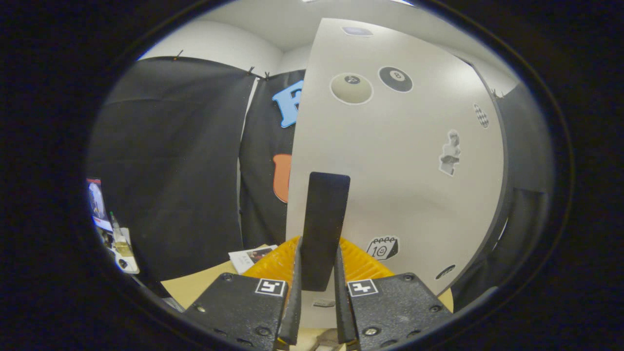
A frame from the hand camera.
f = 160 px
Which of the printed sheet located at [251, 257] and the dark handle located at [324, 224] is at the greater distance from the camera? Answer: the printed sheet
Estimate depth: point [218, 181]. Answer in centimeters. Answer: 84.1 centimeters
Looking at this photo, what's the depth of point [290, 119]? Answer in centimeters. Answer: 90.1 centimeters
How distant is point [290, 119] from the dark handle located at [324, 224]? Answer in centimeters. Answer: 91.5 centimeters
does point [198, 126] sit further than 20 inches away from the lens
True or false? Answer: true
